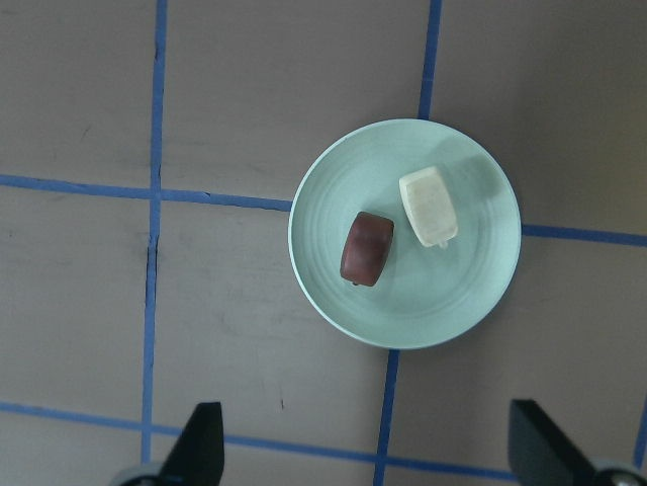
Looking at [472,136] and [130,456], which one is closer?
[472,136]

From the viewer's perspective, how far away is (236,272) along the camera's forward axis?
1.477ft

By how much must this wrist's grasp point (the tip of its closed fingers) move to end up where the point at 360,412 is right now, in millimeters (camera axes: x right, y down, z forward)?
(20, 109, 300)

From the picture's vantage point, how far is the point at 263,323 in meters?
0.455

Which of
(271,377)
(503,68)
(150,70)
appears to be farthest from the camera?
(271,377)

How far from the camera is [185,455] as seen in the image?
11.5 cm

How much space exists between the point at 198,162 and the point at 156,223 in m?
0.072

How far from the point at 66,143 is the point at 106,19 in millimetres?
120

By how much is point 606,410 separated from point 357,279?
270 millimetres

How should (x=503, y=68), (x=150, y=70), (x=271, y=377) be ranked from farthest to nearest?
1. (x=271, y=377)
2. (x=150, y=70)
3. (x=503, y=68)

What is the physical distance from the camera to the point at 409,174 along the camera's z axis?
394 millimetres

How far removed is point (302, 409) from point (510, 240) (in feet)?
0.837

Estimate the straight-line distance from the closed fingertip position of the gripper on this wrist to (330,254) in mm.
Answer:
278

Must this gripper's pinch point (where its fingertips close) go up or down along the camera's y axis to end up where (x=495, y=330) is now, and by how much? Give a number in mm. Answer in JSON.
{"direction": "down", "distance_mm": 24}

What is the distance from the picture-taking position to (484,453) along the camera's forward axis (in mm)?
456

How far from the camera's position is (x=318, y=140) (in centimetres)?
42.5

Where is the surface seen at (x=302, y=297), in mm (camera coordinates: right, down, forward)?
(-24, 53, 448)

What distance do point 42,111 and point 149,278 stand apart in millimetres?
187

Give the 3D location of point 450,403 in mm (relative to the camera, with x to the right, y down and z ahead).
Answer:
(118, 156, 451)

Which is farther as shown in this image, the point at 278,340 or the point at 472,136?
the point at 278,340

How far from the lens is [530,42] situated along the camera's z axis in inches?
15.65

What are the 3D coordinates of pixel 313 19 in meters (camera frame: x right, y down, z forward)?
(-0.012, -0.195, 0.410)

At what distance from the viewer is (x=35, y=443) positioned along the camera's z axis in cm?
49.6

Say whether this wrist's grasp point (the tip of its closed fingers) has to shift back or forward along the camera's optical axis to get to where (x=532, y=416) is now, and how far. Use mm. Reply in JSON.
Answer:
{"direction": "back", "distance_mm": 27}

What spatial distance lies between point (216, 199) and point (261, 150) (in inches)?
2.49

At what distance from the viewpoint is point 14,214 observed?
460mm

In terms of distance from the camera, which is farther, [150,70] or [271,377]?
[271,377]
